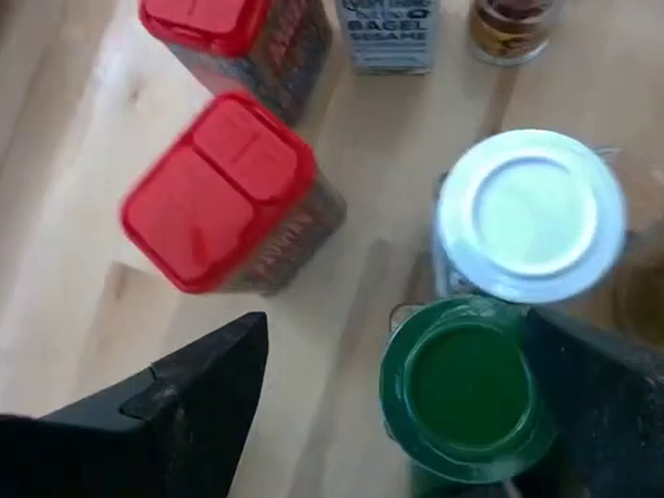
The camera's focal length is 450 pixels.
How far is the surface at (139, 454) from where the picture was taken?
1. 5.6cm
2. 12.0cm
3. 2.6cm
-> 1. 5.6cm
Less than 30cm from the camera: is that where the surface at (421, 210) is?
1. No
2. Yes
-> 2. Yes
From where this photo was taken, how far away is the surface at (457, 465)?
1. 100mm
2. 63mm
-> 1. 100mm
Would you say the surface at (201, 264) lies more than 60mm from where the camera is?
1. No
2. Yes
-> 2. Yes
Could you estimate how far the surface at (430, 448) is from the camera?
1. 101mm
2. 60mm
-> 1. 101mm
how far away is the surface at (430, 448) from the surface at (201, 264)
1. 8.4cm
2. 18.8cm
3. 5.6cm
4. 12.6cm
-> 1. 8.4cm
